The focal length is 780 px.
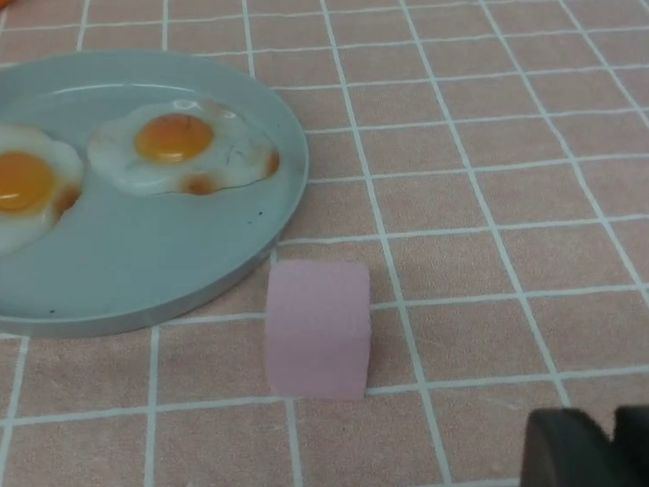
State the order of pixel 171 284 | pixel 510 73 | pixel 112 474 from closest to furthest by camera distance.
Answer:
1. pixel 112 474
2. pixel 171 284
3. pixel 510 73

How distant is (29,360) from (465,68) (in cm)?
27.3

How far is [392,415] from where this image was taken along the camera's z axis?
0.266 metres

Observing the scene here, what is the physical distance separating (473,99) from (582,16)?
4.55 inches

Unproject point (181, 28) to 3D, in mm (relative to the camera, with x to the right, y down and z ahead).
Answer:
(-83, -125, 461)

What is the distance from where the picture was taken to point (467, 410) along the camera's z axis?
0.269 meters

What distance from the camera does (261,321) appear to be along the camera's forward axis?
0.296m

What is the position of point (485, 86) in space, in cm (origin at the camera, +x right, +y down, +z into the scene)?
(8.3, -8.1, 41.8)

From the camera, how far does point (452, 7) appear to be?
1.580ft

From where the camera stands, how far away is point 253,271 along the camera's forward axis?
317 millimetres

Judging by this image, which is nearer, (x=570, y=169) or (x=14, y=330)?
(x=14, y=330)

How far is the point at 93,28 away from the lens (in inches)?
18.03

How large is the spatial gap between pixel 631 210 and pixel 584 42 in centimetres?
14.3

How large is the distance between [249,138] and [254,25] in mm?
124

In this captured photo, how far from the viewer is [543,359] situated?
0.286 m

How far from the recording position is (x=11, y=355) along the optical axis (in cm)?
28.2

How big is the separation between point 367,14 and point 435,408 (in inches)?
11.12

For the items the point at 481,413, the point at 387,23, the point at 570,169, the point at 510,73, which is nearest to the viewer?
the point at 481,413

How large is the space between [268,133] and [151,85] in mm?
76

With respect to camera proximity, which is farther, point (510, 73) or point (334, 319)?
point (510, 73)

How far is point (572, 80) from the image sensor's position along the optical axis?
42.3cm

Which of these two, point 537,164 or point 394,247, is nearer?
point 394,247

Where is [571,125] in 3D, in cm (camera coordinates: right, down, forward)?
(12.0, -5.7, 39.3)
